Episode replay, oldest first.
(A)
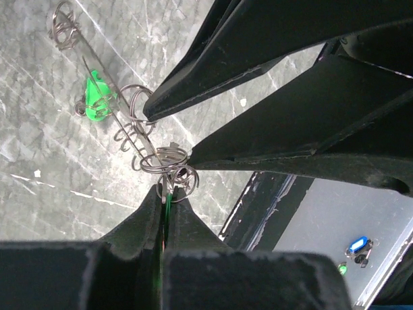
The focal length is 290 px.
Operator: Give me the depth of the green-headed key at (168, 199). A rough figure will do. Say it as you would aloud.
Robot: Five inches.
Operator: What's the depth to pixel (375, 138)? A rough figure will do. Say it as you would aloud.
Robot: Three inches.
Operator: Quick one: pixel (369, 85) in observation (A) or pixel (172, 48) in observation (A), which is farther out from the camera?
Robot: Pixel (172, 48) in observation (A).
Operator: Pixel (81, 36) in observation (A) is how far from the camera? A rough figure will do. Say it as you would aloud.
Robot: Ten inches.
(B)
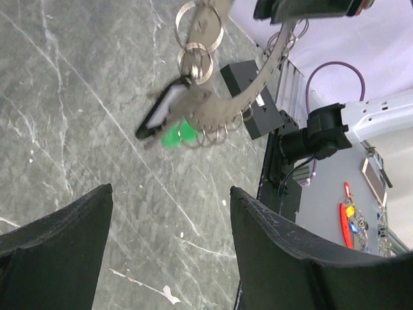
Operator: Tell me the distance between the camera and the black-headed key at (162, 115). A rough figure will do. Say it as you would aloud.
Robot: Six inches.
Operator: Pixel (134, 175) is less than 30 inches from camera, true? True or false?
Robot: True.
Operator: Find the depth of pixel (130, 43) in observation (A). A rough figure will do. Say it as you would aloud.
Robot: Eleven inches.
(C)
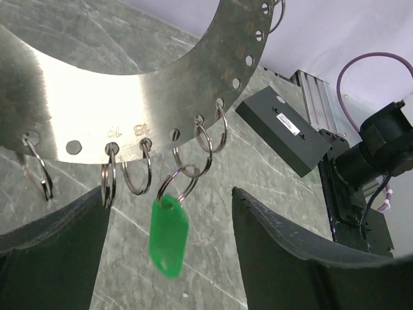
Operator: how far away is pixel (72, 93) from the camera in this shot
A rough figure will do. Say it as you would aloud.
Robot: Three inches.
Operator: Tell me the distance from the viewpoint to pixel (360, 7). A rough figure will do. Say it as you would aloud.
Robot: Twenty-four inches.
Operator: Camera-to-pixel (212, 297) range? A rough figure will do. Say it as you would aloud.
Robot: Twelve inches.
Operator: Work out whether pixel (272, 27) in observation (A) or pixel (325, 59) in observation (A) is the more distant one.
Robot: Pixel (325, 59) in observation (A).
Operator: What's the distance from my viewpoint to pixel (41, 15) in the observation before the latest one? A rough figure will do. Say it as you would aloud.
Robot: Fifteen inches.
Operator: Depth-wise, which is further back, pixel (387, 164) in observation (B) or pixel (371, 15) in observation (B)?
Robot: Pixel (387, 164) in observation (B).
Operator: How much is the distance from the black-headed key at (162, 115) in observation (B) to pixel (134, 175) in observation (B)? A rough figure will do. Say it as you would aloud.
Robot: Eleven inches.
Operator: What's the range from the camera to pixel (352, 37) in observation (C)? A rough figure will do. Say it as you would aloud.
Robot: Twenty-six inches.
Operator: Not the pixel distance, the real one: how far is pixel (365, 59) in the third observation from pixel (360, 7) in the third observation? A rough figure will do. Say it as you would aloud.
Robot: Five inches.
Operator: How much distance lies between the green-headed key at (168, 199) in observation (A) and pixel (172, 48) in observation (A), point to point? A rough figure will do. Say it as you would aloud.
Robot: Nine inches.
